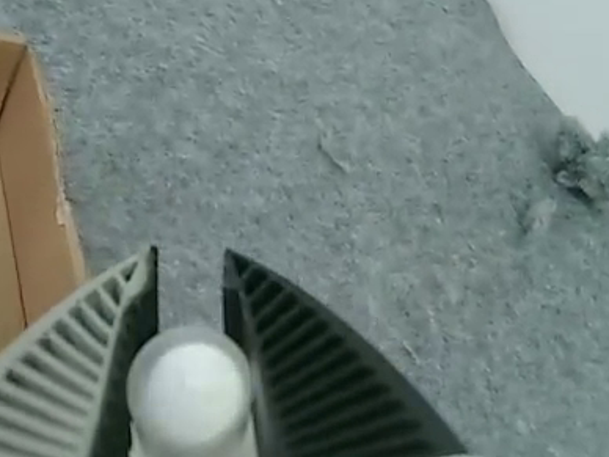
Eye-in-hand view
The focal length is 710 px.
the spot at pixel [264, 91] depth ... 44.1 cm.
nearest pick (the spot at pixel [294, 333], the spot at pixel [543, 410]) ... The spot at pixel [294, 333].
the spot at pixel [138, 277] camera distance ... 12.2 cm.
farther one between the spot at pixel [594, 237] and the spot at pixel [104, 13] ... The spot at pixel [594, 237].
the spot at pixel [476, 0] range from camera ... 74.5 cm.
